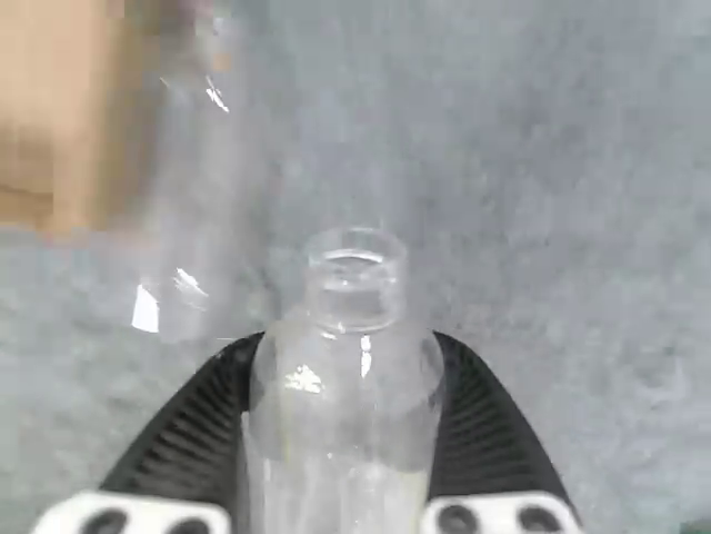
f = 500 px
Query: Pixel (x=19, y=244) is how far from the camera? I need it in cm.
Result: Roughly 19.5 centimetres.
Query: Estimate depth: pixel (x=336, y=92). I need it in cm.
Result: Roughly 19.9 centimetres.
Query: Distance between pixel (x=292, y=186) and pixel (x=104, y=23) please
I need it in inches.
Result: Roughly 3.4 inches.
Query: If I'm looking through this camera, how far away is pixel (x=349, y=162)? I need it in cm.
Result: Roughly 20.6 centimetres.
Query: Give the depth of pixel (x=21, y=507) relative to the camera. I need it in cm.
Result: Roughly 21.6 centimetres.
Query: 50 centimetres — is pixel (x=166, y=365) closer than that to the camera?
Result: Yep.
